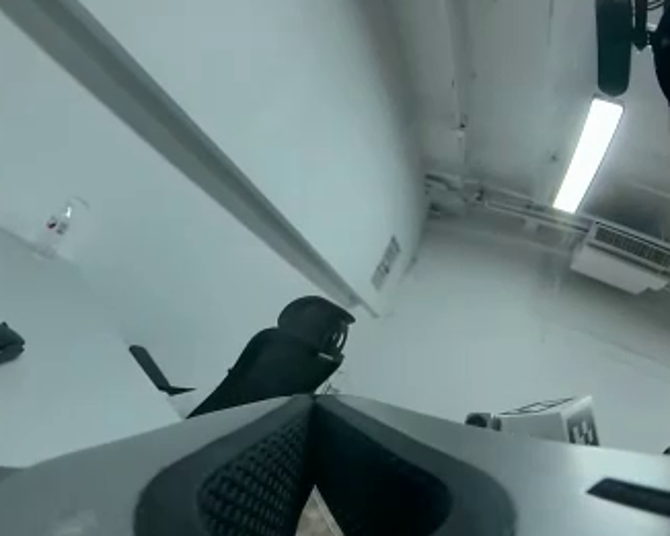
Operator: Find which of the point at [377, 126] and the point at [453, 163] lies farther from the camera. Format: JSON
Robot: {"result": "point at [453, 163]"}
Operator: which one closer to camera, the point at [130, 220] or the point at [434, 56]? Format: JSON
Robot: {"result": "point at [130, 220]"}
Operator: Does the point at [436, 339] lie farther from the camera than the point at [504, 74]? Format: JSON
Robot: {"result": true}
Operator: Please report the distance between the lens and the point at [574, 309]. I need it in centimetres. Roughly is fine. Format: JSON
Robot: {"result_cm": 301}
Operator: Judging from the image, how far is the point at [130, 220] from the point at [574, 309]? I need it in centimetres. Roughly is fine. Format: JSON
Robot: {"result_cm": 400}
